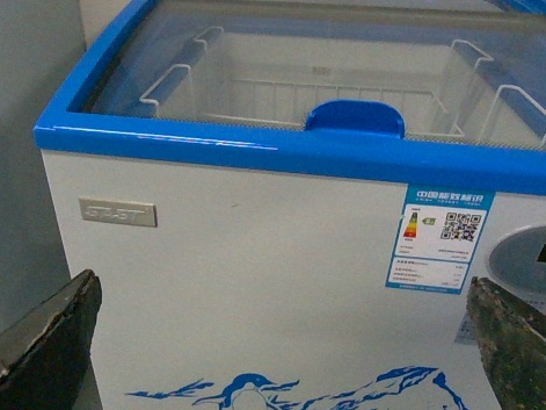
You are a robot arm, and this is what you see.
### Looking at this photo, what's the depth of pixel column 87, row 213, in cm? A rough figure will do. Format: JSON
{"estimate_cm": 41}

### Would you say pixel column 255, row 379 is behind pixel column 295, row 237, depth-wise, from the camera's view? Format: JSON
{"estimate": true}

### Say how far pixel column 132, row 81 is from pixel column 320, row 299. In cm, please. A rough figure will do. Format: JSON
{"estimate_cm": 29}

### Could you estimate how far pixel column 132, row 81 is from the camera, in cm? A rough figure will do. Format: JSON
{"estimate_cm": 48}

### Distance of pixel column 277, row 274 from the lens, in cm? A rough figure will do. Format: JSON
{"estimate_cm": 42}

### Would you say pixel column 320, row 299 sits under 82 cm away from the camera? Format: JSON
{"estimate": true}

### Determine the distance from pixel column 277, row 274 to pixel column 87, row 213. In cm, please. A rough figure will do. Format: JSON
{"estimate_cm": 18}

